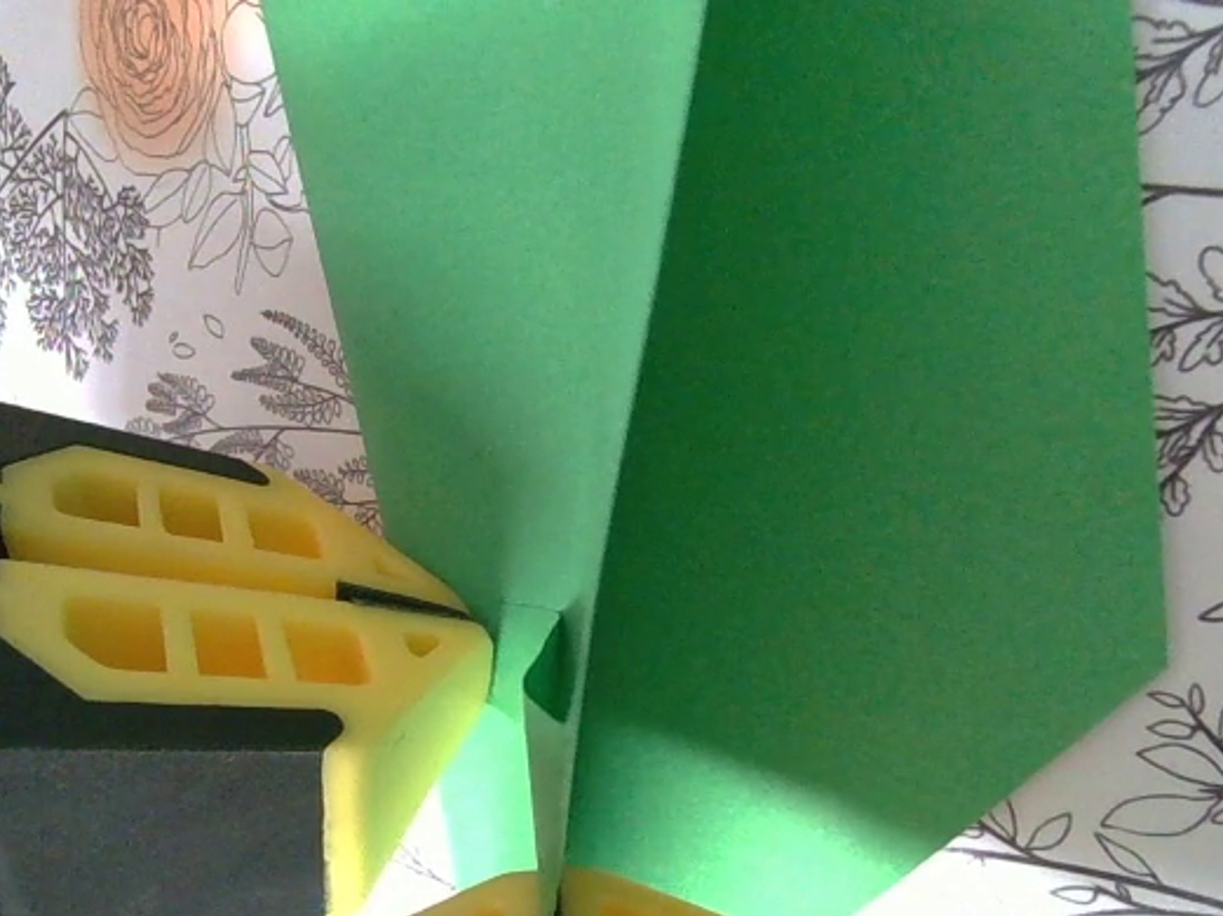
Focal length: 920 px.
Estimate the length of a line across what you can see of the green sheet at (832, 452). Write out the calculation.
True span ~ 9.6 cm
Endpoints: (378, 480), (1149, 434)
Span in the image = sqrt((1149 - 378)**2 + (480 - 434)**2) = 772 px
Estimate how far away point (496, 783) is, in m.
0.136
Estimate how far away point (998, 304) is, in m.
0.082
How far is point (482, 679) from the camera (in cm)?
12.9
